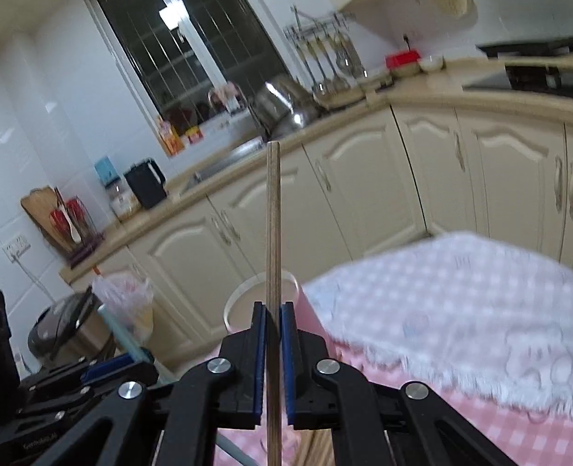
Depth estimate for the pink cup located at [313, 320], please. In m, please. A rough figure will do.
0.26 m or so.
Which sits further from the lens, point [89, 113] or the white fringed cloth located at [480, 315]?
Point [89, 113] sits farther back.
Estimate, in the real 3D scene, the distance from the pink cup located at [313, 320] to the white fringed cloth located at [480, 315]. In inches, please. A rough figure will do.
7 in or so.
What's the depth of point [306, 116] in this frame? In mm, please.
Approximately 1191 mm.
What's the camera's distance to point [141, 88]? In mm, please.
Somewhere near 1416 mm.
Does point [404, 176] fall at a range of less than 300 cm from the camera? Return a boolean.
true
